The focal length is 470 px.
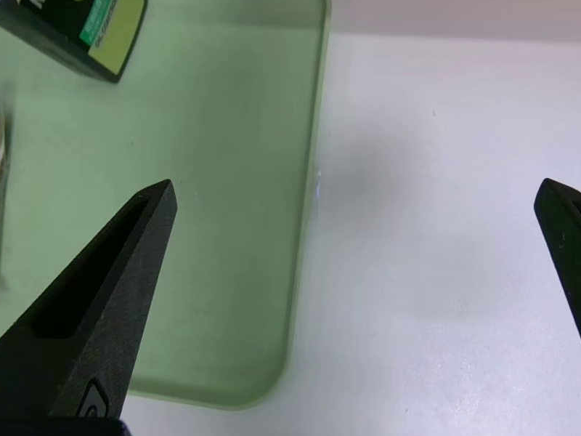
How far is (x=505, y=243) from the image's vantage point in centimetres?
26.2

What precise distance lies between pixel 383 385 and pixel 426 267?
7.1 centimetres

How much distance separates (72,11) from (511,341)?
0.949 ft

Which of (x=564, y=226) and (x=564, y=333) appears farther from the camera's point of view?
(x=564, y=333)

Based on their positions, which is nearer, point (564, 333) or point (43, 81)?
point (564, 333)

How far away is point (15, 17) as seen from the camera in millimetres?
215

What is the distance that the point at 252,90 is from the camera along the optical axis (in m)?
0.291

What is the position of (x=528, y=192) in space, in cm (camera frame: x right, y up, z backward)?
(13.6, 1.4, -26.3)

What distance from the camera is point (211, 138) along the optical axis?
0.292 m

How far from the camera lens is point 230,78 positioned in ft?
0.965

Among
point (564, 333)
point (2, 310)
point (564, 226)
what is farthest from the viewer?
point (2, 310)

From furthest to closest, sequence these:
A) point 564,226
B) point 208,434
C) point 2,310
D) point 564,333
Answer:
point 2,310 > point 208,434 > point 564,333 > point 564,226

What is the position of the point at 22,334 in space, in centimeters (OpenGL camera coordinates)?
(-4.1, -1.8, -7.4)

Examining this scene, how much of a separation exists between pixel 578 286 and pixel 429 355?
0.180 meters

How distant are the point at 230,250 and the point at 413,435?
0.148 m

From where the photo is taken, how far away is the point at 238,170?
28.8 centimetres

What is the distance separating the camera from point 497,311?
0.849ft

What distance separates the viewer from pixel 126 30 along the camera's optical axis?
28.7 cm

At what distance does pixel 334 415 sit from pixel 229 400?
0.061 m

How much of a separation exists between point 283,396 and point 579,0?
291 mm

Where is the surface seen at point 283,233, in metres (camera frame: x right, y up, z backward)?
(-0.004, -0.009, -0.280)

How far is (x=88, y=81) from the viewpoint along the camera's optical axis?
30.8cm
